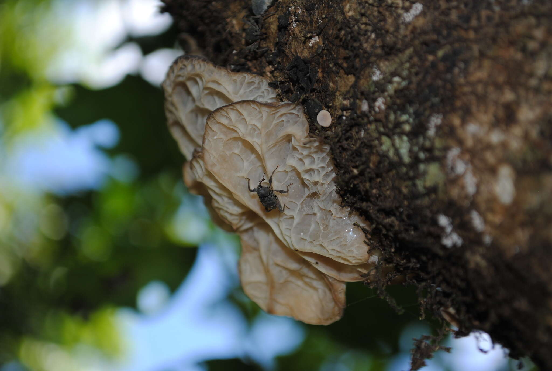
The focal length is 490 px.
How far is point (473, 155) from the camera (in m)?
0.086
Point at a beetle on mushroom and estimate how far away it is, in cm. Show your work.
Location: (269, 193)
Opposite edges: (247, 177), (283, 210)
Apparent span = √((283 − 247)² + (210 − 177)²) = 49 px
Physical span ≈ 1.2 cm
Depth = focal length × physical span / apparent span = 490 × 1.2 / 49 = 12.0 cm
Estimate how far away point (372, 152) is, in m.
0.099
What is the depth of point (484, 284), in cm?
8.8
